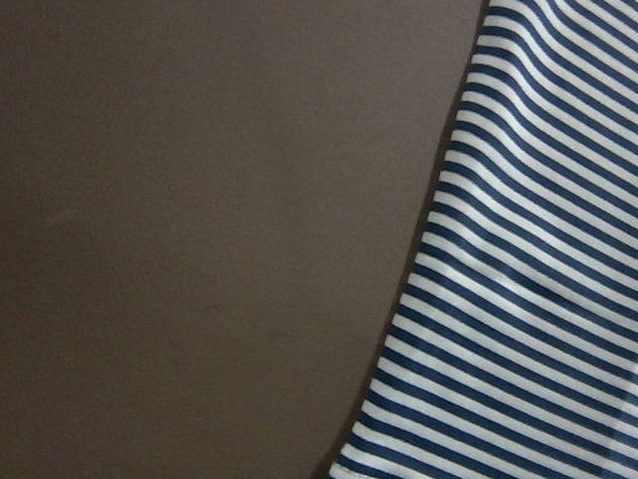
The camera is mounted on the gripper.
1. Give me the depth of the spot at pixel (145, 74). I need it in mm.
About 156 mm.
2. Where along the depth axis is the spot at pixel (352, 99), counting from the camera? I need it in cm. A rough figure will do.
About 17 cm.
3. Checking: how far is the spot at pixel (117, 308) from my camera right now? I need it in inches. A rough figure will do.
About 6 in.
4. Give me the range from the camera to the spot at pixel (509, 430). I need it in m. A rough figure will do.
About 0.18 m.
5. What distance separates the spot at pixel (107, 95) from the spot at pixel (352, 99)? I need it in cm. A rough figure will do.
About 7 cm.
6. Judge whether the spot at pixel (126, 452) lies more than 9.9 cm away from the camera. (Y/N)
Y.
